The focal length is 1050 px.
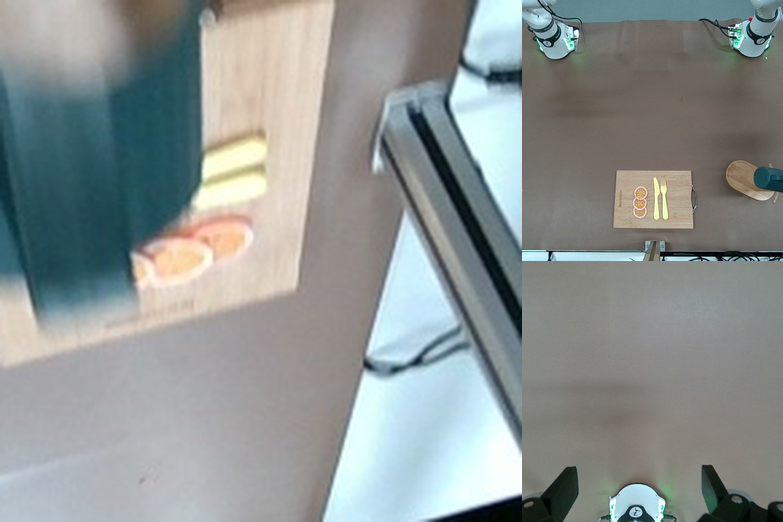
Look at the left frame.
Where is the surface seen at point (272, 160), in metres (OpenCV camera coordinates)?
(0.006, -0.063, 0.662)

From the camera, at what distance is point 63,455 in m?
1.029

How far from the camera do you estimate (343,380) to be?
1087mm

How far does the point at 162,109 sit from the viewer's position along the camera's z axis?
0.147 m

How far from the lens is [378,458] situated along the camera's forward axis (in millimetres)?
1380

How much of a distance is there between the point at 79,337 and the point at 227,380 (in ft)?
0.708

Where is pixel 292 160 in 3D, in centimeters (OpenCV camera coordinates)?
(1.8, -6.4, 67.0)

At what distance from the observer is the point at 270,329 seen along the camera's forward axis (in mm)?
924

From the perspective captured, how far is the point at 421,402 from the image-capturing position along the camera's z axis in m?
1.233

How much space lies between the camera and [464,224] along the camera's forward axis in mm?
639

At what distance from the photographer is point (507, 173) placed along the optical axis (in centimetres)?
83.0

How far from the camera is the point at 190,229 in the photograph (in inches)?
27.29

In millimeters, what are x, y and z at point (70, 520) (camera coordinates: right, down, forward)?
(-225, 306, 1217)
